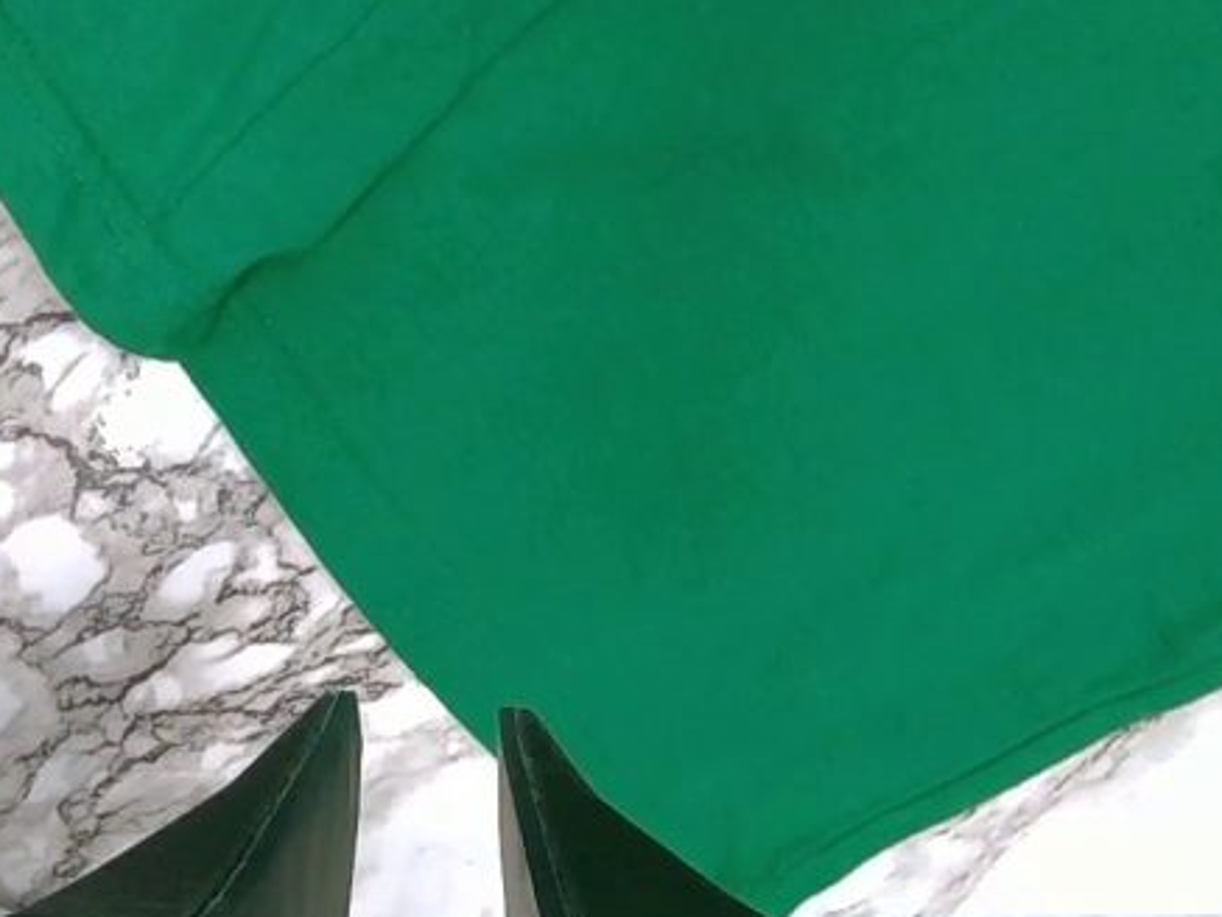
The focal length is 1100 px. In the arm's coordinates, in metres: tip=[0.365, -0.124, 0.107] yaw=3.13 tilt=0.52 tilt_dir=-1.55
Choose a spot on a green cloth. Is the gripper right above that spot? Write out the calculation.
Green cloth: at (784, 334)
Going straight down, the gripper lands at: (444, 537)
Gap right in the picture ≈ 0.068 m
Gap up in the picture ≈ 0.043 m
Picture right, in the arm's axes = (cos(yaw), sin(yaw)) = (cos(3.13), sin(3.13)) = (-1.000, 0.012)
Picture up, in the arm's axes = (-sin(yaw), cos(yaw)) = (-0.012, -1.000)
Move = gap right × picture right + gap up × picture up = 0.068 × (-1.000, 0.012) + 0.043 × (-0.012, -1.000) = (-0.069, -0.042) m
New position = tip + move = (0.365, -0.124) + (-0.069, -0.042) = (0.296, -0.166) m
Length of the move = √((-0.069)² + (-0.042)²) = 0.081 m
Lined up (within 0.02 m)? 0.081 ≥ 0.02, so no
